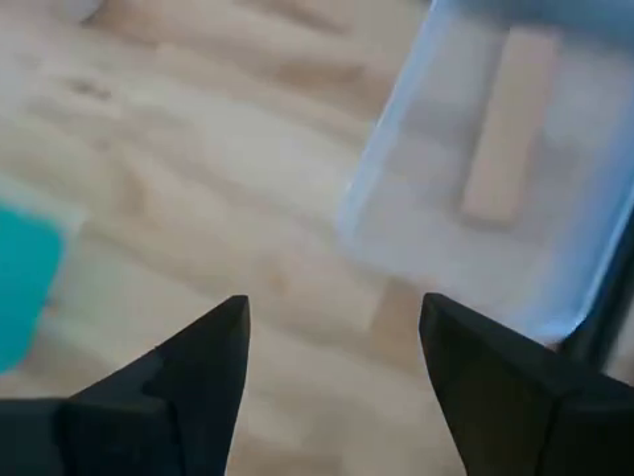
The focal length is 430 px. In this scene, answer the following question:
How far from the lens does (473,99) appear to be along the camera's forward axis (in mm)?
283

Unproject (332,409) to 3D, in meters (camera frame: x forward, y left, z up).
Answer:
(0.273, -0.009, -0.110)

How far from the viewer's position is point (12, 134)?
1.041 ft

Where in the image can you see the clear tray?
(608, 251)

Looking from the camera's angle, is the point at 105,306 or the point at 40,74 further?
the point at 40,74

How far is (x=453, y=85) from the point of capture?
28.5cm

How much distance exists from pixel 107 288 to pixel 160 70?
0.538 feet

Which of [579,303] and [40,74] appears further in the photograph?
[40,74]

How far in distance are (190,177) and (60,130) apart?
114mm

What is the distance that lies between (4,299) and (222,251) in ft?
0.565

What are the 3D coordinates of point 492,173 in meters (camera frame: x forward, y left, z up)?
(0.276, -0.111, 0.041)

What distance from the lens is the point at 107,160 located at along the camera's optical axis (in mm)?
307

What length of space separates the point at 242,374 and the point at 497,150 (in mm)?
240

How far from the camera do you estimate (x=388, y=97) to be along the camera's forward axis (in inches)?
11.39

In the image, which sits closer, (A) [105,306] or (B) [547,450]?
(B) [547,450]

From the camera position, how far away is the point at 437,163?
0.281 m

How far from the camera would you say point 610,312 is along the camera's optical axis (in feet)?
0.841

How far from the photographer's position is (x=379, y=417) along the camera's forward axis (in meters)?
0.270

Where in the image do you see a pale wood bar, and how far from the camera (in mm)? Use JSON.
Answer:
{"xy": [509, 126], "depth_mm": 277}
